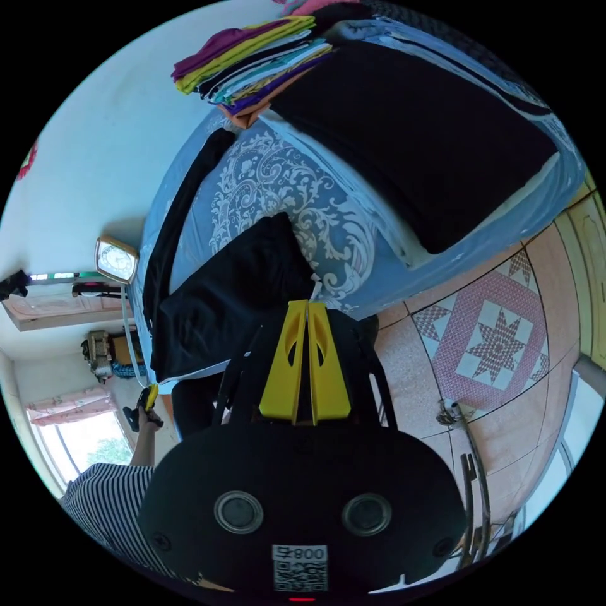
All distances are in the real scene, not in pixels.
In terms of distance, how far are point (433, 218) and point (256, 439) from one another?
180 mm

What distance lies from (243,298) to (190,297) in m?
0.233

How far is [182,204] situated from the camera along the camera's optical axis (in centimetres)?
47.0

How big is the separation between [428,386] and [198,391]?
1.033 meters

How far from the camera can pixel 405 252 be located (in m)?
0.151

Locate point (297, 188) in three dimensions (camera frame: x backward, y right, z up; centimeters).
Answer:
(-26.5, -1.5, 20.6)

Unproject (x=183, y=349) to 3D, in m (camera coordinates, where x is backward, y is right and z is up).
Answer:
(-0.493, -0.399, -0.133)

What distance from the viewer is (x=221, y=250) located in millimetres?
363

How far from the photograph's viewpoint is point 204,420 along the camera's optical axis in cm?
51.4

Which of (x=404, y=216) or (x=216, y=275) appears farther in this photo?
(x=216, y=275)

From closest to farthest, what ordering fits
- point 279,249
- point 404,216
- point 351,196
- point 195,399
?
point 404,216, point 351,196, point 279,249, point 195,399

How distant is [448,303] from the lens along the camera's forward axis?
2.023 ft

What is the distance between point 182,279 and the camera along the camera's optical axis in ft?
1.654

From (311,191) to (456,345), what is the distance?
834mm

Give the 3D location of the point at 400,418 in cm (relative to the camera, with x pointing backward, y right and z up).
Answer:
(-76.7, 51.0, -58.7)

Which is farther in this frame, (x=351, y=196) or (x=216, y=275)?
(x=216, y=275)

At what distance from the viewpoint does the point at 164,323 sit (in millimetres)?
569

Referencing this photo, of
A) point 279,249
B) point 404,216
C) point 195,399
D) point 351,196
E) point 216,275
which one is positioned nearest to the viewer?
point 404,216

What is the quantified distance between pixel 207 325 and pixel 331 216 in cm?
37.1

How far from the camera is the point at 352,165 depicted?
149 millimetres

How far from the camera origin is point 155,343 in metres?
0.593

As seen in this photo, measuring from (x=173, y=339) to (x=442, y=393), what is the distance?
118.5 centimetres

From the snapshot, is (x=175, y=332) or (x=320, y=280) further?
(x=175, y=332)
